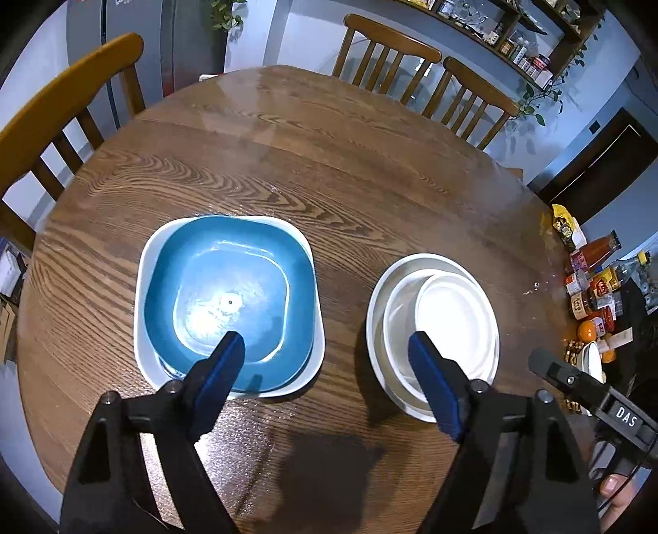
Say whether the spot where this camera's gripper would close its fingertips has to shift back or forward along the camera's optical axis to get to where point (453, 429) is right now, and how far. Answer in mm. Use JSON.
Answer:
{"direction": "back", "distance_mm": 68}

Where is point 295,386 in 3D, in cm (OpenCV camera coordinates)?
(-2.5, 8.2, 16.1)

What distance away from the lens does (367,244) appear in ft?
0.871

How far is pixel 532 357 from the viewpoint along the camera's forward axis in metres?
0.123

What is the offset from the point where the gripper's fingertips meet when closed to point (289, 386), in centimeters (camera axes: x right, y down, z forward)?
(-2.8, 4.7, 3.0)

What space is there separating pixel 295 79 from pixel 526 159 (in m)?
1.492

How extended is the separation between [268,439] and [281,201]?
227 millimetres

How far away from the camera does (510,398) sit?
6.0cm

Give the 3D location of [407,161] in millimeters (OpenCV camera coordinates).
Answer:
(123, -171, 365)

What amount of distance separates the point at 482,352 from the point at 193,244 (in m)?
0.258

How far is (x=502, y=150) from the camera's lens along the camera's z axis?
114.1 cm

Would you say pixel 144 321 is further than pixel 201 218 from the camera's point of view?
No

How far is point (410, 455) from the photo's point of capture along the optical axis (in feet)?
0.583

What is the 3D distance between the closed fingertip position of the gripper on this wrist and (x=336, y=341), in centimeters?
8.5

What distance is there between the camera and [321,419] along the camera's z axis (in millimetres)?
177

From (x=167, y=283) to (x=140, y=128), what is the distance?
0.923 ft

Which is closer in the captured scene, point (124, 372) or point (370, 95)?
point (124, 372)

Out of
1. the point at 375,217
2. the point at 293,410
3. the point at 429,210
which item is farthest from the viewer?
the point at 429,210

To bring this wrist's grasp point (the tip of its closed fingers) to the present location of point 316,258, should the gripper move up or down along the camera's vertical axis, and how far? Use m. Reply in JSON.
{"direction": "up", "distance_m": 0.044}

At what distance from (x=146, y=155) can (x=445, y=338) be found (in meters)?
0.385

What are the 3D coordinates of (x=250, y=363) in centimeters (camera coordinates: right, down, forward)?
(-5.9, 7.0, 17.0)

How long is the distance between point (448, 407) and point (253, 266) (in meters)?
0.173

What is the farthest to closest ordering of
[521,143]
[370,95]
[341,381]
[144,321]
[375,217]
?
1. [521,143]
2. [370,95]
3. [375,217]
4. [341,381]
5. [144,321]

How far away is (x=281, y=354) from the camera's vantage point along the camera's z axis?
0.174 metres

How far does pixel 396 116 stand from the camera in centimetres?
43.5

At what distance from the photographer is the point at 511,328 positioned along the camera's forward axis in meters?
0.281

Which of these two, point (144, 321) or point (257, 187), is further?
point (257, 187)
